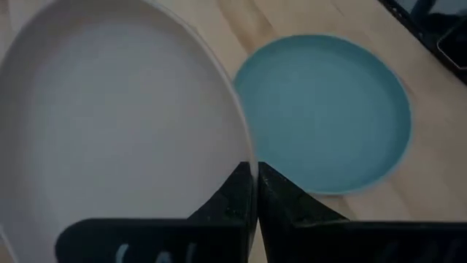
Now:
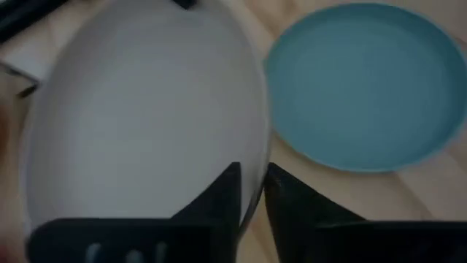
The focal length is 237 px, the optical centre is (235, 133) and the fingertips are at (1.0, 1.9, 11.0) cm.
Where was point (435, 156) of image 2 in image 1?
[378, 184]
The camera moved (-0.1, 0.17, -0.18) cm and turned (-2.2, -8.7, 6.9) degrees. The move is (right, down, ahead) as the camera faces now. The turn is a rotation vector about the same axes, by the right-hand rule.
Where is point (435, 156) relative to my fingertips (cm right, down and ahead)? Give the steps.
Same point in image 1: (378, 184)
Lens distortion: small
Corrected for the turn = (378, 184) rotated by (2.2, 8.7, -6.9) degrees = (437, 158)
Parallax in x = 437 − 435 = 2 px, too small to triangulate
Estimated depth ≈ 20.8 cm
Right of the camera ≈ 17.8 cm
Down from the camera ≈ 2.0 cm
Offset = (right, down, depth) − fingertips = (17.8, 2.0, 20.8) − (1.0, 1.9, 11.0) = (16.8, 0.1, 9.8) cm
Would closing now pinch that exact spot? no
